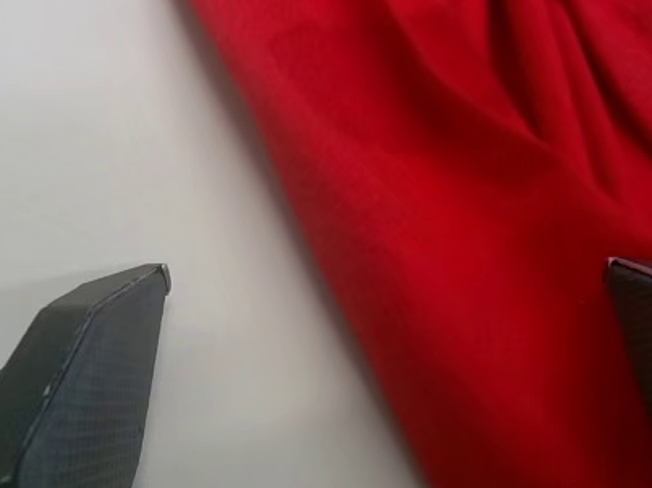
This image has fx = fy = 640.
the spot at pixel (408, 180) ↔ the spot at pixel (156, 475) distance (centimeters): 6
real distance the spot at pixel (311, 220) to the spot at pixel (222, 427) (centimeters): 4
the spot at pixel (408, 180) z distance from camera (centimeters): 11
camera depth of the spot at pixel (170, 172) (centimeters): 12
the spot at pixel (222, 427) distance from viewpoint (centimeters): 10
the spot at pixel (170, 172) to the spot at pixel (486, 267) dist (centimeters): 6
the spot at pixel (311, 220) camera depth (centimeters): 11
